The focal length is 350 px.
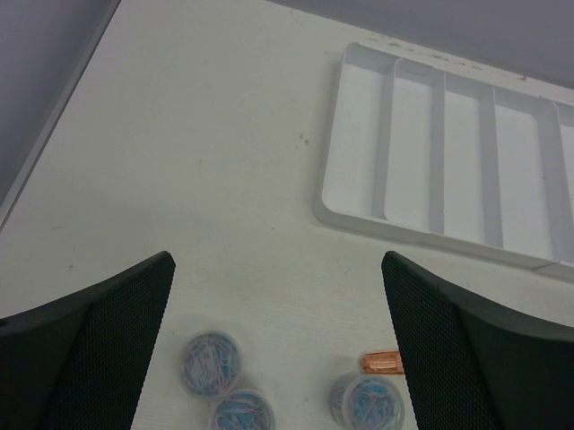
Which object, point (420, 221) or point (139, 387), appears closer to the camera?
point (139, 387)

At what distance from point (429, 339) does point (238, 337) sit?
0.992ft

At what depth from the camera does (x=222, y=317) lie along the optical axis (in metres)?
0.376

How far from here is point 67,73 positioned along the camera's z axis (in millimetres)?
453

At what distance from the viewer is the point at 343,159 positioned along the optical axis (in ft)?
1.529

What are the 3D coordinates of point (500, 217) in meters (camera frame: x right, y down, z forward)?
(0.278, -0.001, 0.464)

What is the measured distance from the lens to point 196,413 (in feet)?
1.117

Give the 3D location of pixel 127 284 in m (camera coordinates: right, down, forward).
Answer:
(-0.052, 0.021, 0.111)

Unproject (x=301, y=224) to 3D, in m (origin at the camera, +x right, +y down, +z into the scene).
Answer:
(0.011, 0.008, 0.428)

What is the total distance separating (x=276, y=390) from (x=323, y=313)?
3.68 inches

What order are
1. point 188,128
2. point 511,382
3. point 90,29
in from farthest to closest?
point 90,29
point 188,128
point 511,382

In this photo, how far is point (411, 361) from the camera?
0.113 m

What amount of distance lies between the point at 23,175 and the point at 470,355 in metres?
0.487

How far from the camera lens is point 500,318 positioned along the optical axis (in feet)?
0.248

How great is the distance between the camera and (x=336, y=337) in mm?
389

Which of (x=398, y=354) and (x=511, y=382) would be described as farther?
(x=398, y=354)

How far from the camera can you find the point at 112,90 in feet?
1.470

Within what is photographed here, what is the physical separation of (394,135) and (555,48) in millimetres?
338

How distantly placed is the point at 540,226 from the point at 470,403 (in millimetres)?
505

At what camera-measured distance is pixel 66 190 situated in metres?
0.394

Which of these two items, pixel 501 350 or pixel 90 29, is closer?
pixel 501 350

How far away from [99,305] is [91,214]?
0.343 meters

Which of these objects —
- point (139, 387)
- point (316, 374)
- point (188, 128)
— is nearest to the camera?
point (139, 387)
